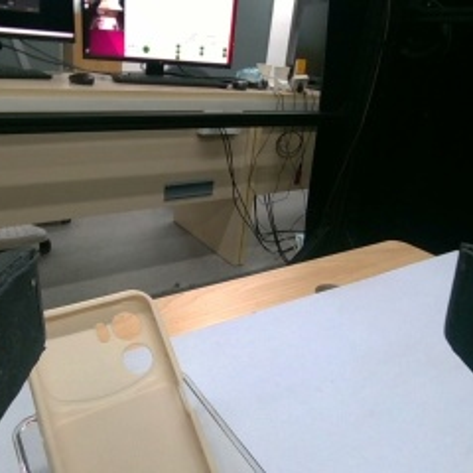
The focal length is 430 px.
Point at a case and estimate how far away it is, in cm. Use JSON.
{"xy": [119, 426], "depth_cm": 23.3}
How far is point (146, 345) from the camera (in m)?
0.260
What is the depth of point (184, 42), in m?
1.695
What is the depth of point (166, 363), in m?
0.258
